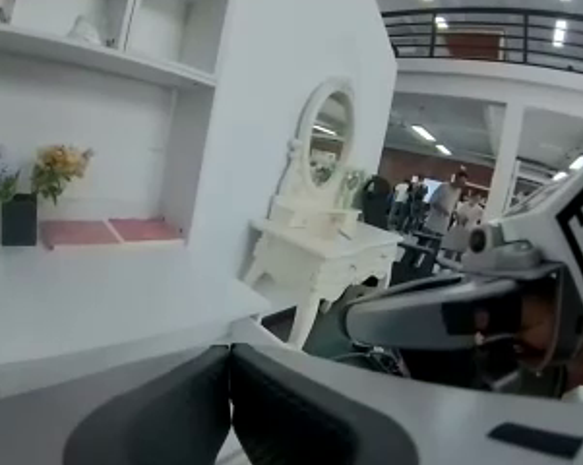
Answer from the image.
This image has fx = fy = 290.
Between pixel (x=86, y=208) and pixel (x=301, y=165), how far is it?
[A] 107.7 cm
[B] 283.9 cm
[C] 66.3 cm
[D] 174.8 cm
A
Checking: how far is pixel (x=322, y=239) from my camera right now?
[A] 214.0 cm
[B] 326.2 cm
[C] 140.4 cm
C
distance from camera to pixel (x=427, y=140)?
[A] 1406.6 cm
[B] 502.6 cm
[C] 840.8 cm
B
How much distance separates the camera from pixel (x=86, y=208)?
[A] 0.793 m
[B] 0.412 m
A
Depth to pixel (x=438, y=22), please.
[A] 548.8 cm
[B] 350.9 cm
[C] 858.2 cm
B
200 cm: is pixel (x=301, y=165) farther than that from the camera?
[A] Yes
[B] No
B
